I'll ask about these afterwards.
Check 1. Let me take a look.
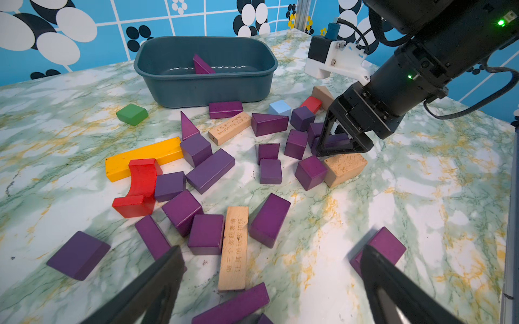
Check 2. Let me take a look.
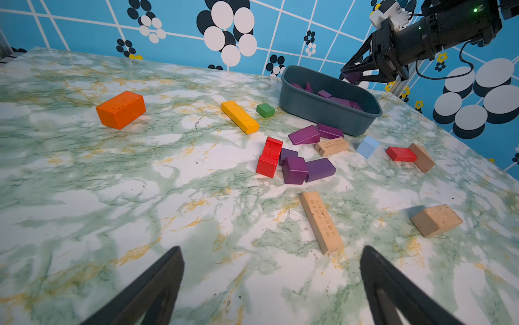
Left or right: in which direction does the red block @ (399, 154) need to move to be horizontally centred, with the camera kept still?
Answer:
left
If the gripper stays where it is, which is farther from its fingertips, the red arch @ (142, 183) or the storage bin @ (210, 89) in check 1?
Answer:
storage bin
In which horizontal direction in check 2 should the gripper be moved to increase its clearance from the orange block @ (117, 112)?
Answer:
right
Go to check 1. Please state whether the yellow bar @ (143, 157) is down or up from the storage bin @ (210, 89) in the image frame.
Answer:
down
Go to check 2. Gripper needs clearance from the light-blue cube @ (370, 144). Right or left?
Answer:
left
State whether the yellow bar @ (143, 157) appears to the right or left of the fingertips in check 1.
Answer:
left
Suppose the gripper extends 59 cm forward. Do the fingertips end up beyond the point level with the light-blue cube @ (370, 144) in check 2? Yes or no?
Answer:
Yes.
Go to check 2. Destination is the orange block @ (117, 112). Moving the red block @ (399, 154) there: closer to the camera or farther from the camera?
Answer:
closer
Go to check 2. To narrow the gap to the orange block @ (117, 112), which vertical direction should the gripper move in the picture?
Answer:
up
